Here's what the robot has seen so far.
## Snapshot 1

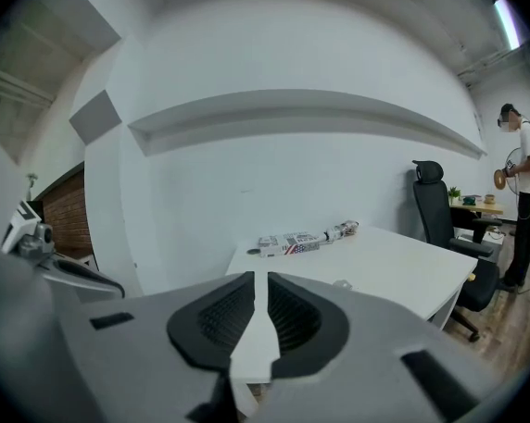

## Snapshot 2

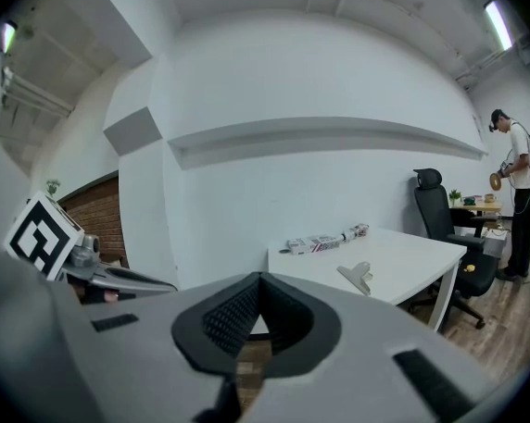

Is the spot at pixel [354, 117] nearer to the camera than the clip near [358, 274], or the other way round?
Between the clip near [358, 274] and the spot at pixel [354, 117], the lens is nearest to the clip near [358, 274].
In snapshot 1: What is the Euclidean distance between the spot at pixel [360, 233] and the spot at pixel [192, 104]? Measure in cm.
From the spot at pixel [360, 233] to the spot at pixel [192, 104] it is 108.0 cm.
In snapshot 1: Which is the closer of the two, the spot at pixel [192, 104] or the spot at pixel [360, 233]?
Between the spot at pixel [192, 104] and the spot at pixel [360, 233], the lens is nearest to the spot at pixel [192, 104].
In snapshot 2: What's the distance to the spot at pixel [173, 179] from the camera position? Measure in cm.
From the look of it, the spot at pixel [173, 179] is 75.0 cm from the camera.
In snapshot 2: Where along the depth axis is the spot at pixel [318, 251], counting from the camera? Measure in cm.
Relative to the camera, the spot at pixel [318, 251] sits at a depth of 69.6 cm.
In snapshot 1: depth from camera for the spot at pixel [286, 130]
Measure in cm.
From the lens, the spot at pixel [286, 130] is about 69.2 cm away.
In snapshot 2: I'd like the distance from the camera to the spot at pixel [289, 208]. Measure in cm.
The distance between the camera and the spot at pixel [289, 208] comes out to 86.4 cm.
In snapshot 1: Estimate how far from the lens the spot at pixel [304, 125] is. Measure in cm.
The range from the camera to the spot at pixel [304, 125] is 69.4 cm.
